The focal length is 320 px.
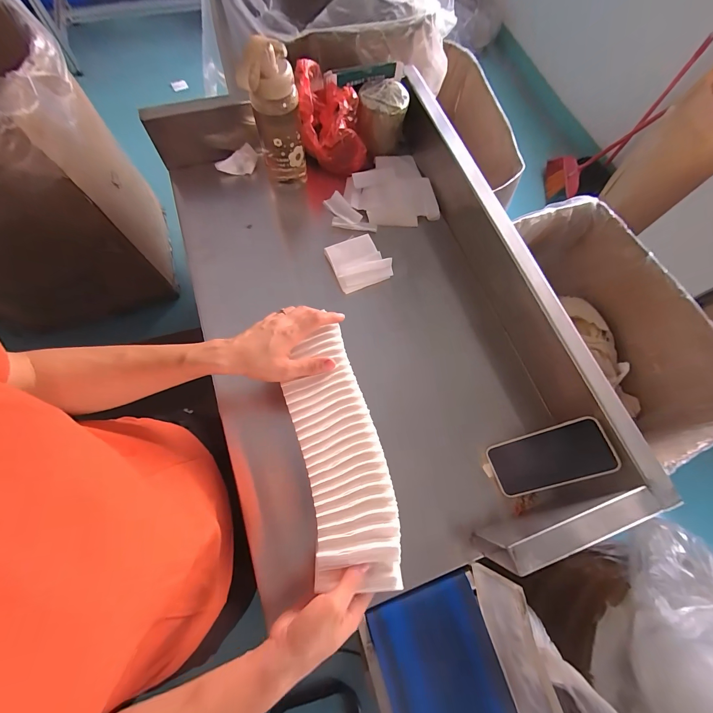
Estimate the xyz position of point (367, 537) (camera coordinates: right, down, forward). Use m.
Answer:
(0.013, 0.208, 0.373)

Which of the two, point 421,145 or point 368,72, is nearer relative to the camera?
point 368,72

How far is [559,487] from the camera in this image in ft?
1.53

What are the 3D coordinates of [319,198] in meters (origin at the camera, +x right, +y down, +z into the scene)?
(-0.075, -0.321, 0.658)

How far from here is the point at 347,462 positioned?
1.300ft

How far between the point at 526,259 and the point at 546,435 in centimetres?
26.1

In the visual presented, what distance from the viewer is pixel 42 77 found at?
0.84 metres

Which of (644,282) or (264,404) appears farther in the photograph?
(644,282)

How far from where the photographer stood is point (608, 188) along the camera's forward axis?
1621 mm

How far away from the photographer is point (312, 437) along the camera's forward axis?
15.96 inches

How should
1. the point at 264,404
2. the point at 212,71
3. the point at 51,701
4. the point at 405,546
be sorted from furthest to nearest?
1. the point at 212,71
2. the point at 264,404
3. the point at 405,546
4. the point at 51,701

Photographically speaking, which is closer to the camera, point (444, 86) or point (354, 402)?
point (354, 402)

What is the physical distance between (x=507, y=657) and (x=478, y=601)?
6.0 centimetres

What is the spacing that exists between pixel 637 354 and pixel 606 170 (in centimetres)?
138.5

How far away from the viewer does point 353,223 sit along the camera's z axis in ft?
2.06

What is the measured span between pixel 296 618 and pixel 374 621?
140 millimetres

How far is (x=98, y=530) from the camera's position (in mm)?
223

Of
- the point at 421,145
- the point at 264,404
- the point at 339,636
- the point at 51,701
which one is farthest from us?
the point at 421,145

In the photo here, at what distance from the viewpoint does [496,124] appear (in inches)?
42.60

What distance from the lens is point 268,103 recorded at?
51.3 cm

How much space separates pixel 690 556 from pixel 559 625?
293 mm

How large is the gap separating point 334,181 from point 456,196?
245mm

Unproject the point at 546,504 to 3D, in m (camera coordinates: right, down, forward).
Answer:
(0.273, 0.213, 0.467)
